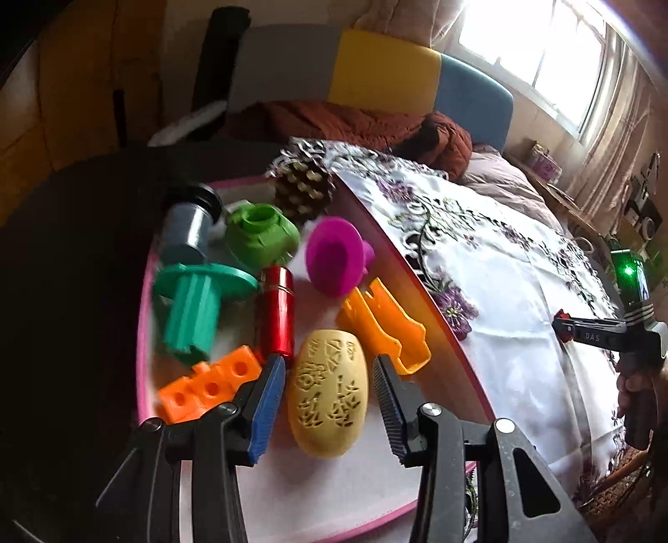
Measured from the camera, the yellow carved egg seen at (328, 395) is 4 inches away.
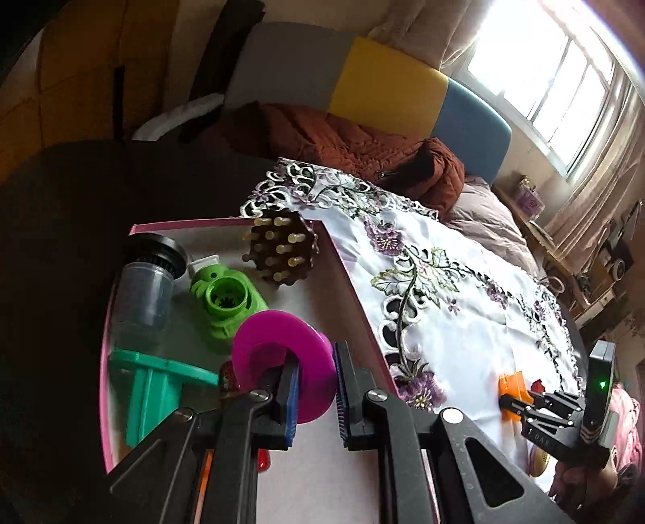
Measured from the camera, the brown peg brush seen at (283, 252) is 7 inches away.
